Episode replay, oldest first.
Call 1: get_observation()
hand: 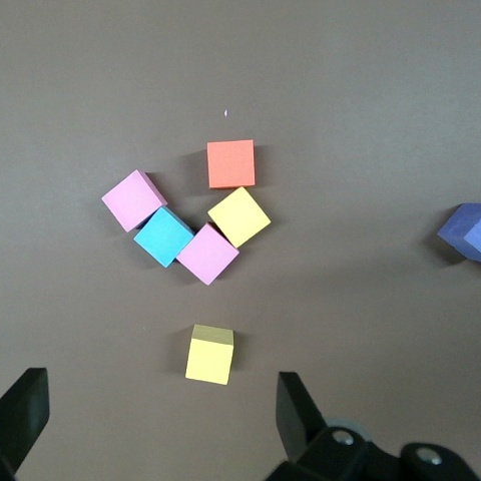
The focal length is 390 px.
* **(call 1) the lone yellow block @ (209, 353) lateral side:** Right.
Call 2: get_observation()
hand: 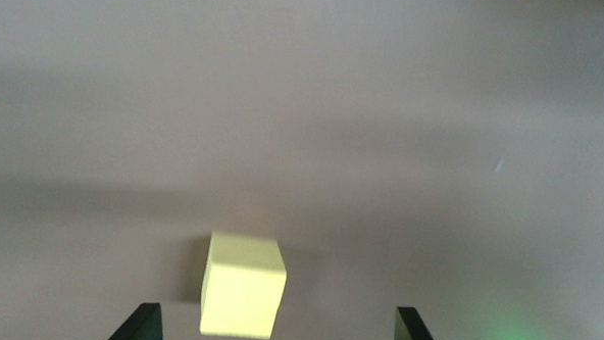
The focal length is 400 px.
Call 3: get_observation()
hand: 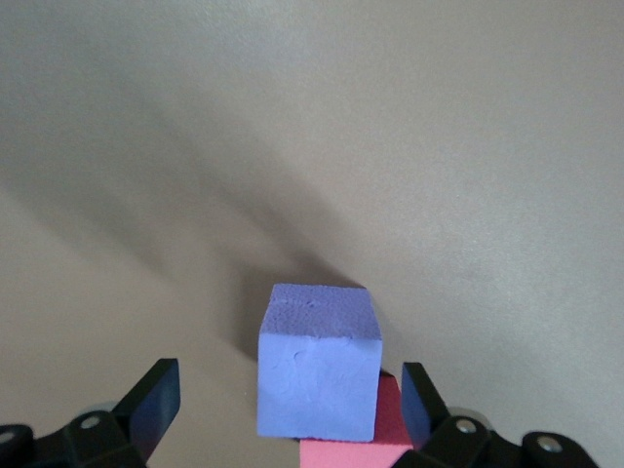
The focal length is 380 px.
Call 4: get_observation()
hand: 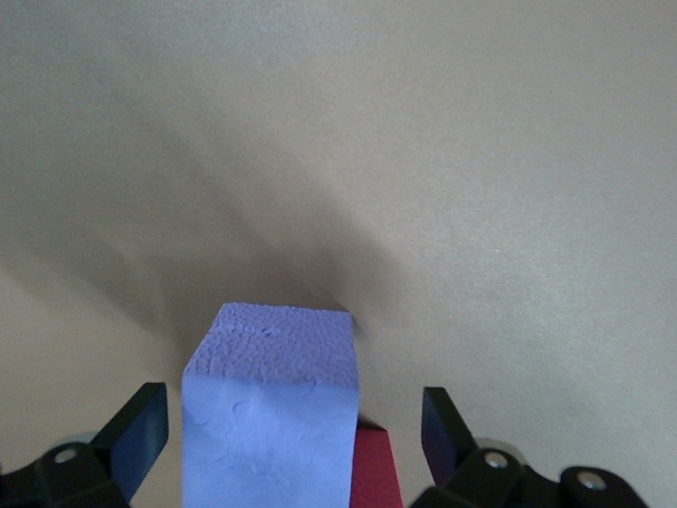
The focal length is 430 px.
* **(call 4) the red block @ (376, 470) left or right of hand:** Right.
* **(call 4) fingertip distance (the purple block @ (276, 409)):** 1 inch.
